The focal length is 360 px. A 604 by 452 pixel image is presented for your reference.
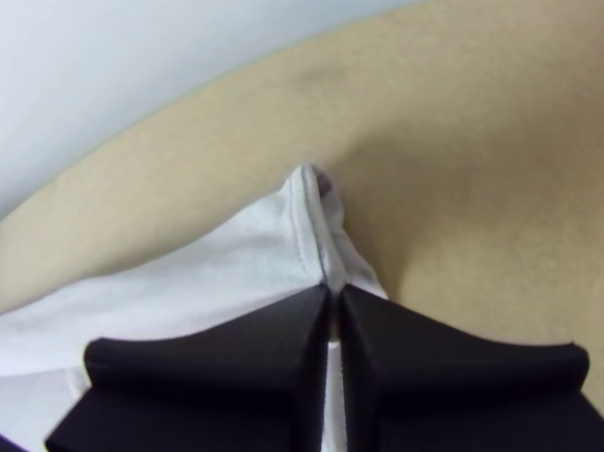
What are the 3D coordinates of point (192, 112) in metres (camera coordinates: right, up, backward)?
(-0.082, 0.082, -0.245)

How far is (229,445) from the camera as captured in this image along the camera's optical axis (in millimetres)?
35

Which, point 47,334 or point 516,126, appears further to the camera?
point 47,334

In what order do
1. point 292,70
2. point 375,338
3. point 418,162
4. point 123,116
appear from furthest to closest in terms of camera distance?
point 123,116 → point 292,70 → point 418,162 → point 375,338

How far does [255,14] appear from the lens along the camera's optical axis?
9.20 inches

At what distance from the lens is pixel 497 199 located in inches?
5.49

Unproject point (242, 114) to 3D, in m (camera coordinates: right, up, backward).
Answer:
(-0.039, 0.072, -0.222)

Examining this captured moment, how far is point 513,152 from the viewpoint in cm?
14.3

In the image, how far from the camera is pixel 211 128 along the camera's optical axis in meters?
0.228

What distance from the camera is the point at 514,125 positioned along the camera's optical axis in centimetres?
14.6

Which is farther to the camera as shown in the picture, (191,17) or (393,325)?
(191,17)

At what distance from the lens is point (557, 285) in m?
0.116

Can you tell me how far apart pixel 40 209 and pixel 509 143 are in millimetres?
412

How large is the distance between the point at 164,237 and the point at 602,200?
23.8 centimetres

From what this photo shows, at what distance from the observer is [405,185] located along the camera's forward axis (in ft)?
0.524

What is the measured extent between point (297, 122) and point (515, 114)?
121 mm

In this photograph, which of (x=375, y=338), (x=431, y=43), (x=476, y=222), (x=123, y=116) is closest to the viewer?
(x=375, y=338)

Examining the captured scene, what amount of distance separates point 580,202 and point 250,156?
177mm

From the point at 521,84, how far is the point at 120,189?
0.911ft

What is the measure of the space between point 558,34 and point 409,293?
181 mm

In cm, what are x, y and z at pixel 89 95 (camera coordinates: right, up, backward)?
(-19.6, 11.3, -26.6)

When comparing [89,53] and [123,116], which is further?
[123,116]

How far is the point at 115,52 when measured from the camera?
0.235 m
